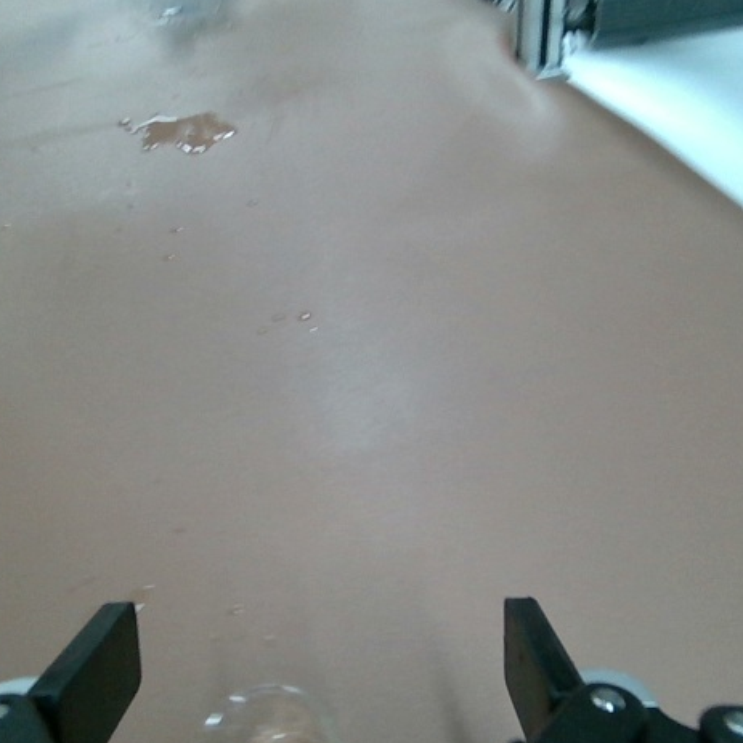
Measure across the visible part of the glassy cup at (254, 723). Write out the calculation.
True size ≈ 5.3 cm
Edges: (204, 723), (324, 723)
Size in pixels = 324 − 204 = 120 px
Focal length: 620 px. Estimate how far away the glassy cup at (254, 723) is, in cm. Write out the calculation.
Depth = focal length × true size / size in pixels = 620 × 5.3 / 120 = 27.4 cm
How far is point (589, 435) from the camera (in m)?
0.34
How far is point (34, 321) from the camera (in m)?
0.48
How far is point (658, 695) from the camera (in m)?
0.25
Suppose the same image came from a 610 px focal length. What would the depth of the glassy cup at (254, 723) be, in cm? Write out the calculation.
Depth = focal length × true size / size in pixels = 610 × 5.3 / 120 = 26.9 cm
